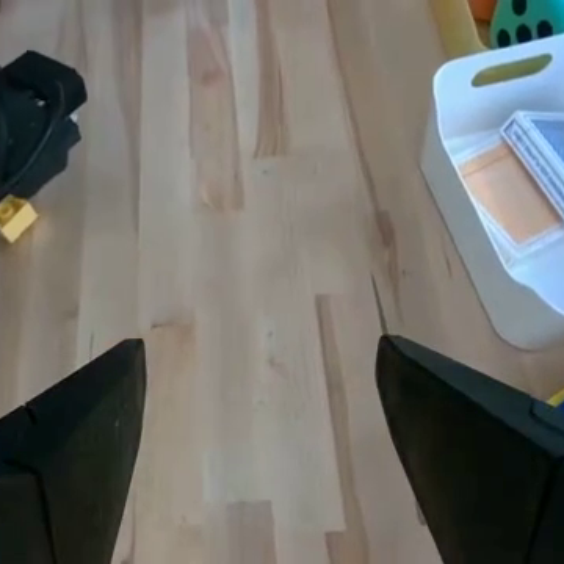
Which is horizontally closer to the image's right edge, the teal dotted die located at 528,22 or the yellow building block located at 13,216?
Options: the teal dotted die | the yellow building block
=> the teal dotted die
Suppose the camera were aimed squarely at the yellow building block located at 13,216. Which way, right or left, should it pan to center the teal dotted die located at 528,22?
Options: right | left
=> right
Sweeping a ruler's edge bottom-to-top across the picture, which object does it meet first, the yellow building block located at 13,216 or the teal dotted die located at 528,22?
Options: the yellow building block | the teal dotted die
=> the yellow building block
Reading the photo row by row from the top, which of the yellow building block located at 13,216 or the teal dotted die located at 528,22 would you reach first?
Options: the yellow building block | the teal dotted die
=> the teal dotted die
